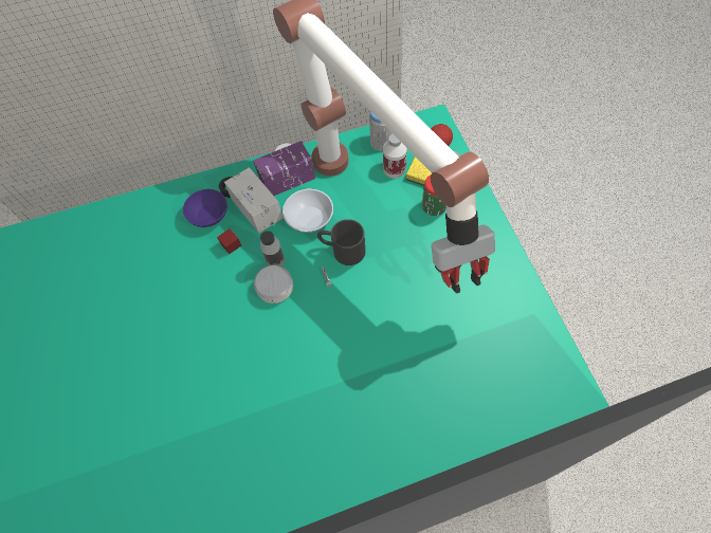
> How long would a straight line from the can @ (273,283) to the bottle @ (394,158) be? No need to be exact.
~42 cm
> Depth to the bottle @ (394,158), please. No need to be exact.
Its depth is about 139 cm.
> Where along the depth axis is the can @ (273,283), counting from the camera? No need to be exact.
About 130 cm from the camera.
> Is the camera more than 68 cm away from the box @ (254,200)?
Yep
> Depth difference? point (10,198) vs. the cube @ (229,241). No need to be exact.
Looks like 50 cm.
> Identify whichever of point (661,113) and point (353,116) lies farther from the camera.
It's point (661,113).
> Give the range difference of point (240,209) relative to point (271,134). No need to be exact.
Approximately -55 cm.
